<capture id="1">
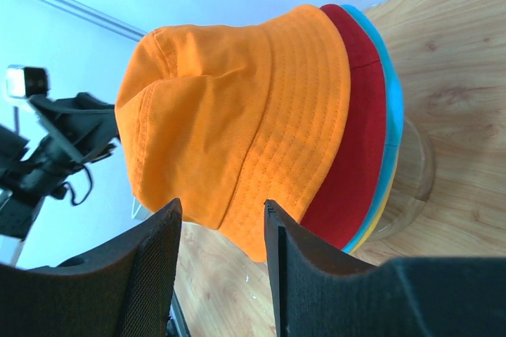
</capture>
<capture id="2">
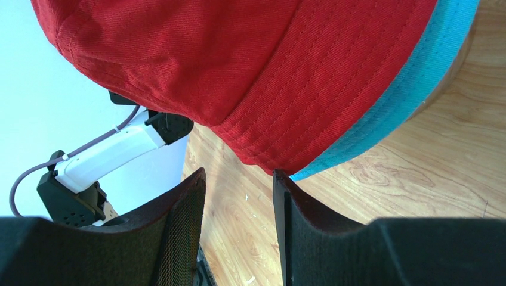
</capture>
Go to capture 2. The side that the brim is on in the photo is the right.
